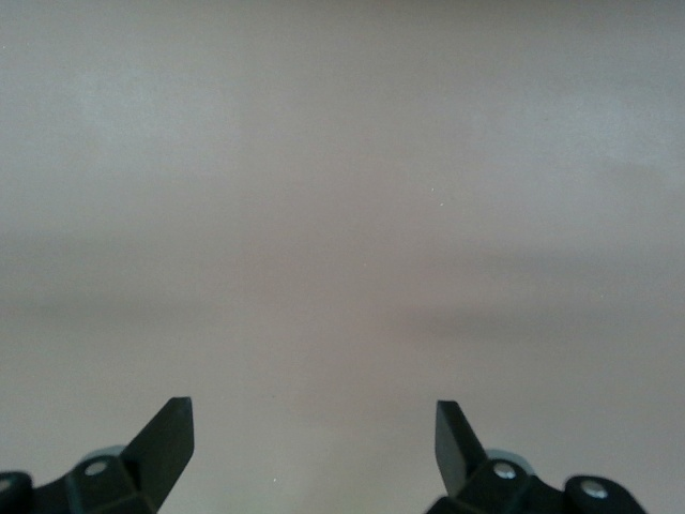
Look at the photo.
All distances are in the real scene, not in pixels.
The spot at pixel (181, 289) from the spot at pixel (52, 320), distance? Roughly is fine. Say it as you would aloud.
one hundred eighty-seven millimetres

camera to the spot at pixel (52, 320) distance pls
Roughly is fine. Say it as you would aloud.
five hundred sixty-five millimetres

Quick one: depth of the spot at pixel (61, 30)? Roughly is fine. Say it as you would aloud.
four hundred eighty-eight millimetres

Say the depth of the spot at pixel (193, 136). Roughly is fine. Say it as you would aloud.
five hundred sixteen millimetres

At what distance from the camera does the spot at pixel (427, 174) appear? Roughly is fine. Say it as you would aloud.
five hundred twenty-six millimetres

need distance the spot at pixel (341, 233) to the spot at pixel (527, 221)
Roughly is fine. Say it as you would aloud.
two hundred forty-two millimetres

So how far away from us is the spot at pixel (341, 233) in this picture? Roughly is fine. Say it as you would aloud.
five hundred forty-two millimetres

